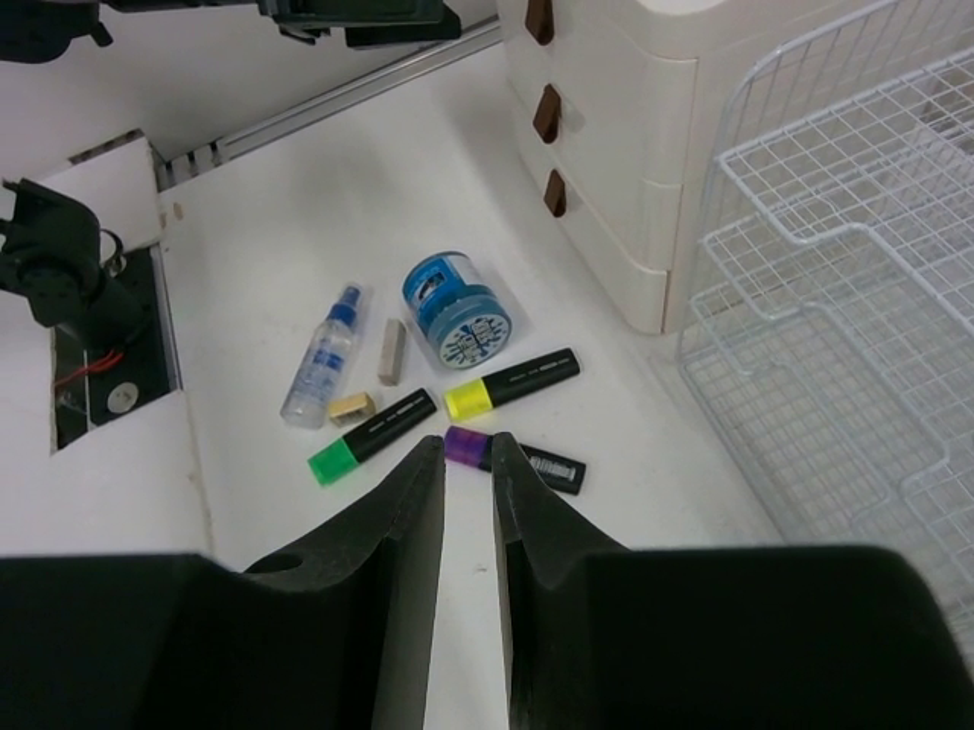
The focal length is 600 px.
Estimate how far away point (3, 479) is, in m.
0.52
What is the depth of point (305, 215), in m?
0.61
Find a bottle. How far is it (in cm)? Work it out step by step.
Location: (329, 349)
Edge pixels: (298, 426), (352, 283)
Size in pixels = √((352 - 298)² + (426 - 283)²) = 153 px
Actual size ≈ 13.4 cm
Distance from the camera = focal length · actual size / size in pixels = 600 · 13.4 / 153 = 52.5 cm
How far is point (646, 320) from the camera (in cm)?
45.7
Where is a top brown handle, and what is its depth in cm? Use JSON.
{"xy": [539, 22], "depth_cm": 36.3}
